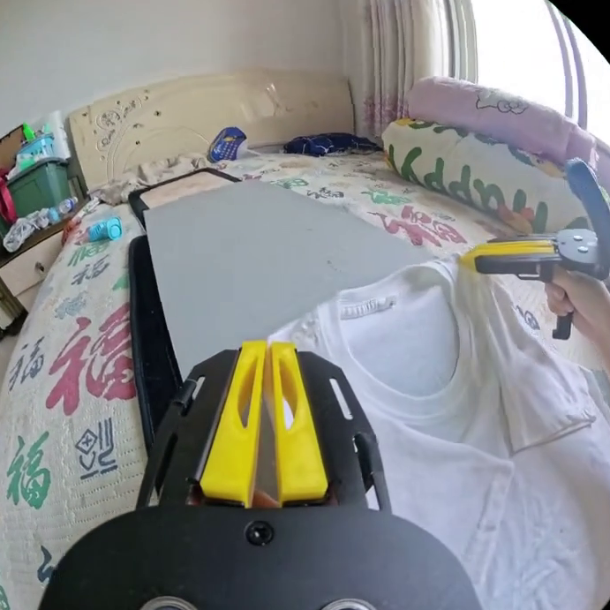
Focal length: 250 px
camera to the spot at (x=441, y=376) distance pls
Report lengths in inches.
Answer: 15.6 in
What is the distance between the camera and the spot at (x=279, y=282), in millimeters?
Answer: 560 mm
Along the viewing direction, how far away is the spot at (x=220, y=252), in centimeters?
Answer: 68.2 cm
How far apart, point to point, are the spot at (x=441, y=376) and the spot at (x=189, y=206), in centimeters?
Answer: 119.7 cm
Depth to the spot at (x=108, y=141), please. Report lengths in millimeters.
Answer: 1487 mm
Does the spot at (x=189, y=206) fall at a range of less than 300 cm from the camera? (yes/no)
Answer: yes
